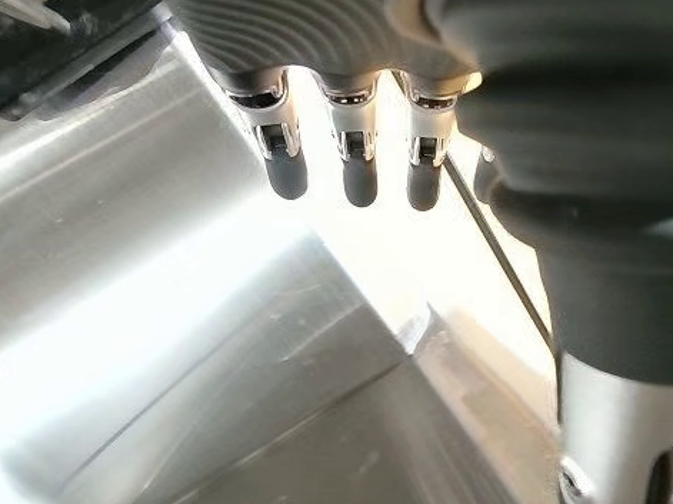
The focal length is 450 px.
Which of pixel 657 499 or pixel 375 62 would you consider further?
pixel 375 62

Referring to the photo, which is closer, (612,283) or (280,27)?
(612,283)

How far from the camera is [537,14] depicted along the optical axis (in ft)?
0.152

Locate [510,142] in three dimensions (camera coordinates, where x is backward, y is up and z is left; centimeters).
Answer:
(-5.6, 1.4, -2.2)

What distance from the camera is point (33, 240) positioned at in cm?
30.8

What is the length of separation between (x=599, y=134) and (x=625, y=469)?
0.051m

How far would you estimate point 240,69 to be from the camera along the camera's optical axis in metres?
0.104

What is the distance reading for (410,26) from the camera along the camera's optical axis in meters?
0.064

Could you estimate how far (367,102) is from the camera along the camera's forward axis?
16.0 centimetres

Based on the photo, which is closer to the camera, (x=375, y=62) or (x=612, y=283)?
(x=612, y=283)

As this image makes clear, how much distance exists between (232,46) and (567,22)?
0.067 metres

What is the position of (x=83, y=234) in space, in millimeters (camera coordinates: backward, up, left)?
(-310, 9, 158)

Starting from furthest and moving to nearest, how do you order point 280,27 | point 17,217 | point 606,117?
point 17,217 → point 280,27 → point 606,117

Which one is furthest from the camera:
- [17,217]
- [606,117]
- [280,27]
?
[17,217]

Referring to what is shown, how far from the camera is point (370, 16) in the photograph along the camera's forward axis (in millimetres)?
78

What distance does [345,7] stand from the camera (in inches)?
2.99

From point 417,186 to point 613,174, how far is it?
134mm

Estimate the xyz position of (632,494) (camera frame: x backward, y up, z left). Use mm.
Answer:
(-63, -39, -47)

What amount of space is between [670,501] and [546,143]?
0.198ft

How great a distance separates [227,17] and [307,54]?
15 mm

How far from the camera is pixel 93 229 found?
310 millimetres

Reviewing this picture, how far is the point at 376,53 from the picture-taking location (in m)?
0.088

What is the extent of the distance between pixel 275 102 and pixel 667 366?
0.392 ft
